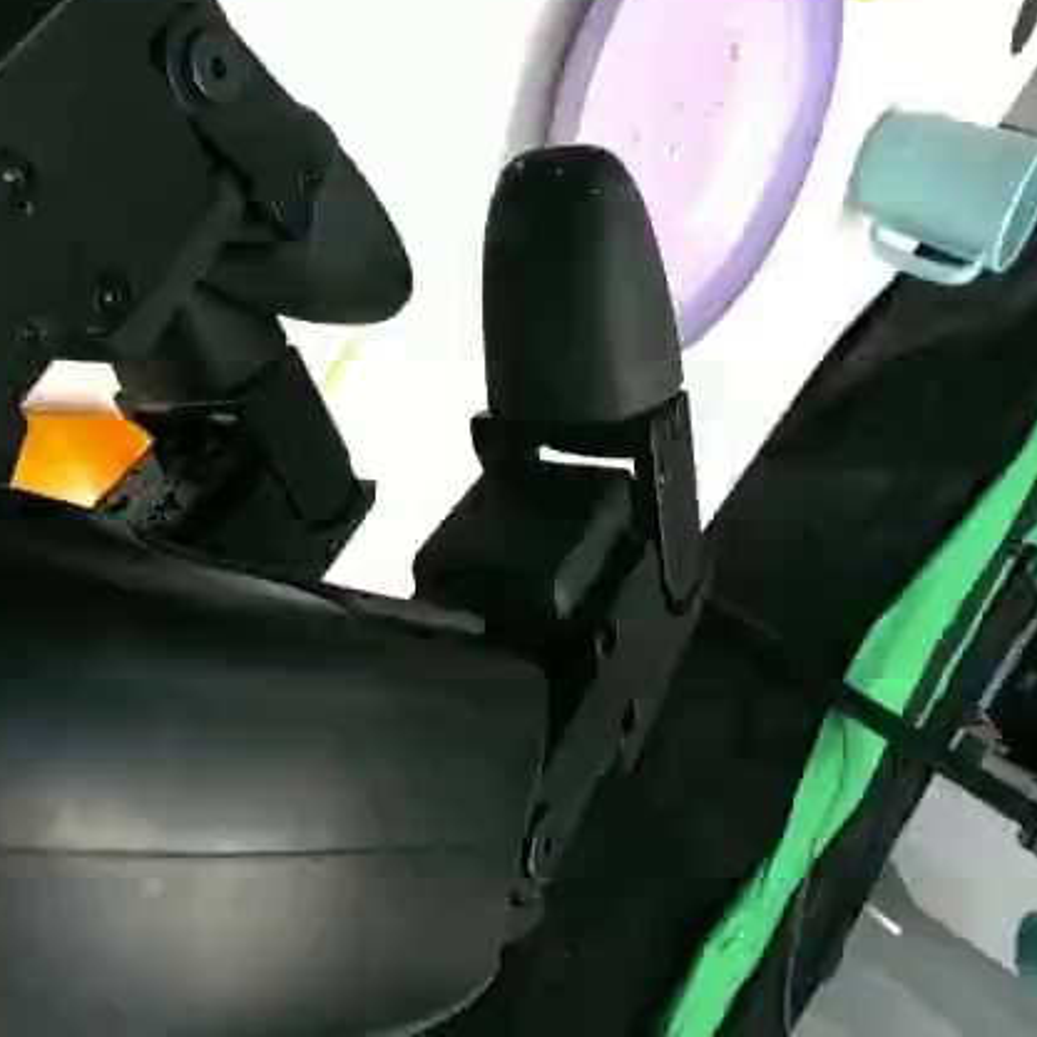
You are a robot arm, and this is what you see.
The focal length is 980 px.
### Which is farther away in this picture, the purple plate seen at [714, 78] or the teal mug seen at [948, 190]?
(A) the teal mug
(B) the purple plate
A

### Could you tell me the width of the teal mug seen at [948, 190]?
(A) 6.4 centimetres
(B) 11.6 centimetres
B

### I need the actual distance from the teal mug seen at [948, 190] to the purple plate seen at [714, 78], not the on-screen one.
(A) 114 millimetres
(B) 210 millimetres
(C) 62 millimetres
B

